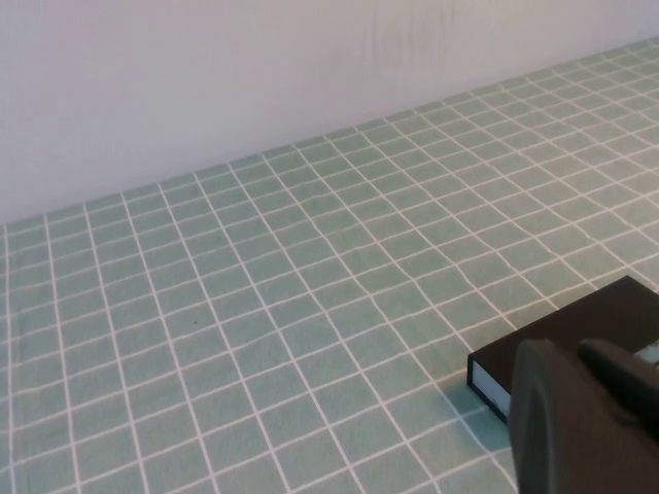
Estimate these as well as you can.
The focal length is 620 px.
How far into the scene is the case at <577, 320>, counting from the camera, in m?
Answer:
Roughly 0.500 m.
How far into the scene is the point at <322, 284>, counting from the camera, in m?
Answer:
Roughly 0.630 m.
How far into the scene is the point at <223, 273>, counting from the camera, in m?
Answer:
Roughly 0.665 m.
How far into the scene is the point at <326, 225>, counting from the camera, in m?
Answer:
Roughly 0.709 m.
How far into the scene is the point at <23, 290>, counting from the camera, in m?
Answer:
Roughly 0.683 m.
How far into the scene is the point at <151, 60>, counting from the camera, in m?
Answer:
Roughly 0.736 m.
